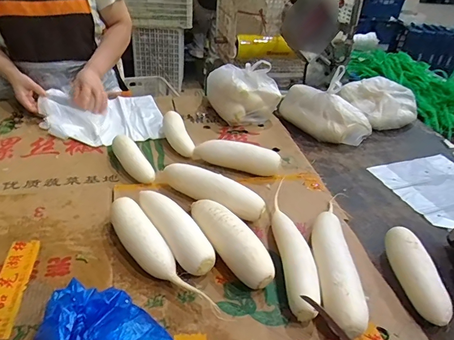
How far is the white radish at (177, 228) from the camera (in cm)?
71.6
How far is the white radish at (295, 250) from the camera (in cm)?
69.7
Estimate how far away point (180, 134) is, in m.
1.007
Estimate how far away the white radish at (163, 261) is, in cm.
66.6
